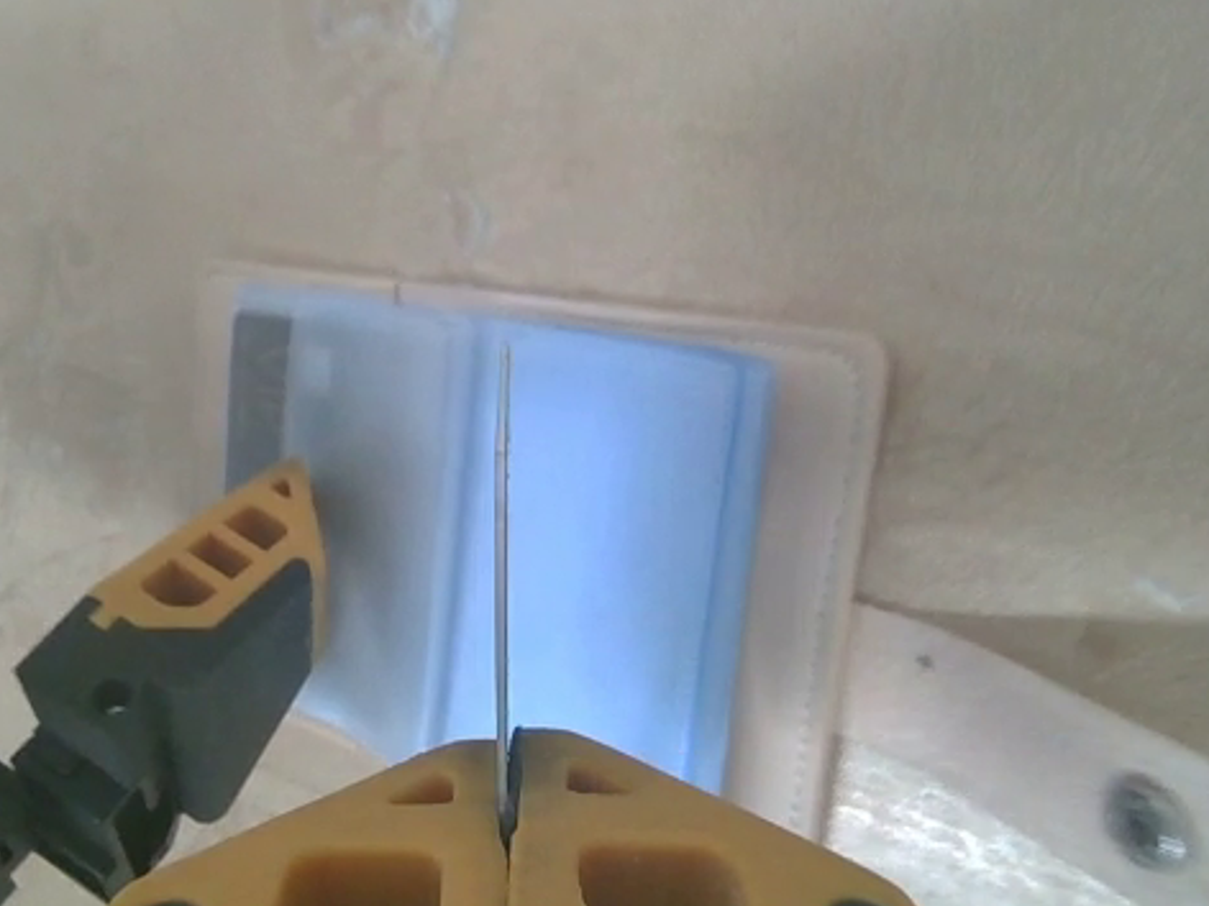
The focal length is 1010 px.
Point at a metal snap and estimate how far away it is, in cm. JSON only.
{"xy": [1148, 820], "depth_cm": 13.6}
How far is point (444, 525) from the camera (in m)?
0.208
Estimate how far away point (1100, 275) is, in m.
0.135
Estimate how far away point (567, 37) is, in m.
0.183
